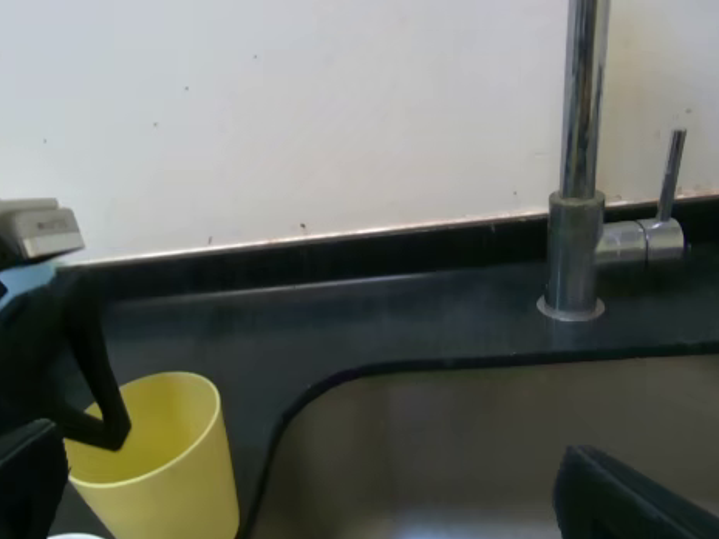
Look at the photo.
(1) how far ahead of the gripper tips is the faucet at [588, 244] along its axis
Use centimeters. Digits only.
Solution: 26.7
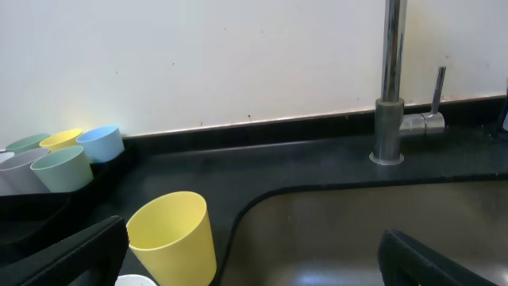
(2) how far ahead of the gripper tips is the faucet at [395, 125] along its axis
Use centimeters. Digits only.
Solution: 26.7
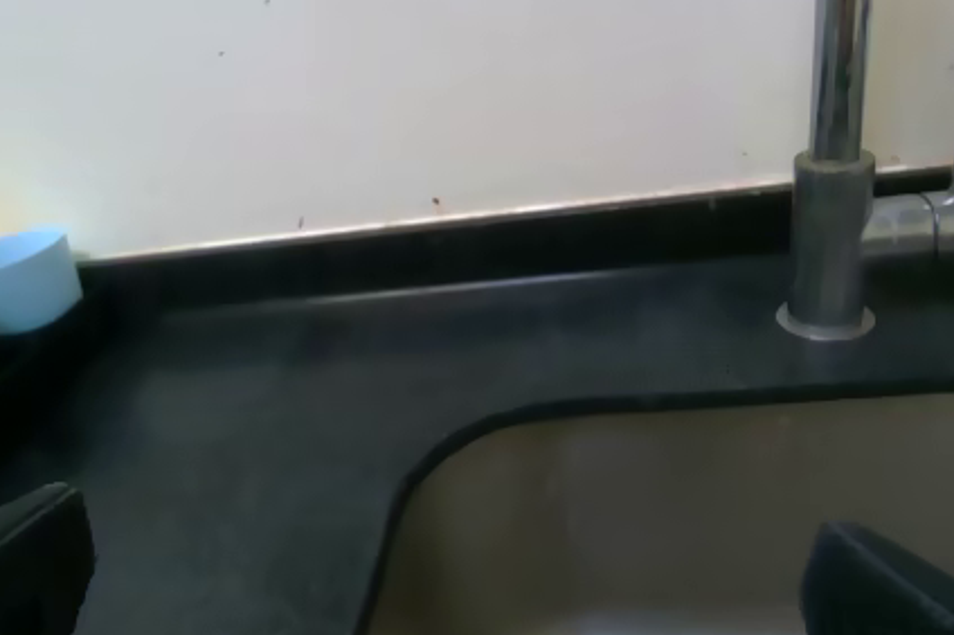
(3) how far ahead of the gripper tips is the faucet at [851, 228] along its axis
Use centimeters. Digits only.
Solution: 26.7
